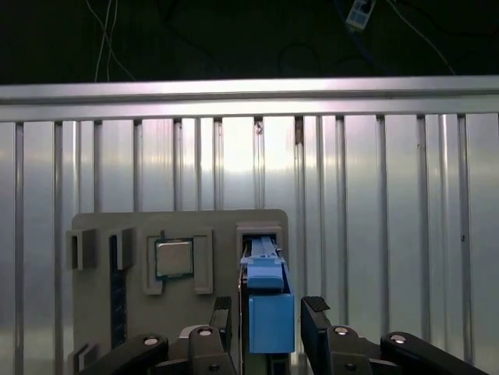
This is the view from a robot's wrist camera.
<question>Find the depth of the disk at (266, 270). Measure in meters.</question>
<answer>The estimated depth of the disk at (266, 270) from the camera is 0.145 m.</answer>
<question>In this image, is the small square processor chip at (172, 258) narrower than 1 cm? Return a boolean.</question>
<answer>False</answer>
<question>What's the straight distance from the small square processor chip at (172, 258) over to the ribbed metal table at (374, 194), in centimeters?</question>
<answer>The Euclidean distance from the small square processor chip at (172, 258) to the ribbed metal table at (374, 194) measures 20.3 cm.</answer>
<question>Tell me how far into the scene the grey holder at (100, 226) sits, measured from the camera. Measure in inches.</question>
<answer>The grey holder at (100, 226) lies at roughly 11.6 in from the camera.</answer>
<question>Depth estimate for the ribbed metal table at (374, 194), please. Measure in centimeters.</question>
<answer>From where the picture was taken, the ribbed metal table at (374, 194) is about 30.3 cm away.</answer>
